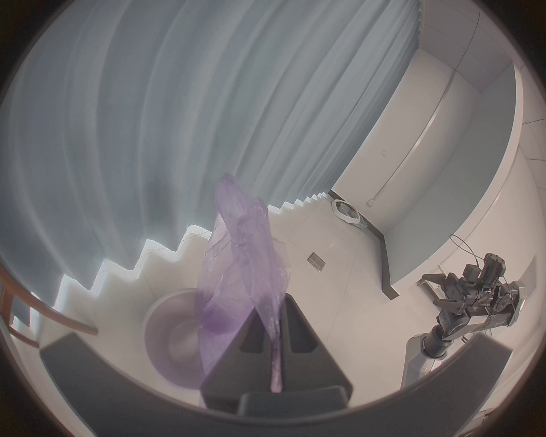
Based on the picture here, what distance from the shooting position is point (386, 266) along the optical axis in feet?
4.000

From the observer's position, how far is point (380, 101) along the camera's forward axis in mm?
1091

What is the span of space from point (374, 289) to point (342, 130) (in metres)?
1.275

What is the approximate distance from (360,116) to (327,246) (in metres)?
1.190

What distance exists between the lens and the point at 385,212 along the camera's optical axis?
1756 millimetres

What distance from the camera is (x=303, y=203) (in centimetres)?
154.5

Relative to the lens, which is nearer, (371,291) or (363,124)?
(371,291)

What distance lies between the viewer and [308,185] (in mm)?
1332

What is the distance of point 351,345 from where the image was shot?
1.820ft

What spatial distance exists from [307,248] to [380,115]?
1.941m

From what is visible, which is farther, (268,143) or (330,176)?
(330,176)

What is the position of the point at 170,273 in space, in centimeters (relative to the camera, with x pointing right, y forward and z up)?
(-41.8, 50.5, -21.6)

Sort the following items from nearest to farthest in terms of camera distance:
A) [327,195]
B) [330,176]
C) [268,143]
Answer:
[268,143]
[330,176]
[327,195]

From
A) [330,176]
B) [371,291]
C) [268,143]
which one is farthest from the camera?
[330,176]

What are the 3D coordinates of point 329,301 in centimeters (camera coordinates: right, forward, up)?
(31.8, 73.5, -45.7)

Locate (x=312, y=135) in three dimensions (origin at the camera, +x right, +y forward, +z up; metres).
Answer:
(0.234, 0.781, 0.497)

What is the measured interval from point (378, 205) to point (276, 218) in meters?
1.608

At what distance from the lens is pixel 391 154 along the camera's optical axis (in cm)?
149.3

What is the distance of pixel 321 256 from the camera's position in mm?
1016

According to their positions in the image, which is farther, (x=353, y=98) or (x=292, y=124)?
(x=353, y=98)

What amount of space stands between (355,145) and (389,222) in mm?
1169

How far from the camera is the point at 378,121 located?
4.707ft

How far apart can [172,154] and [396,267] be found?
1.700m
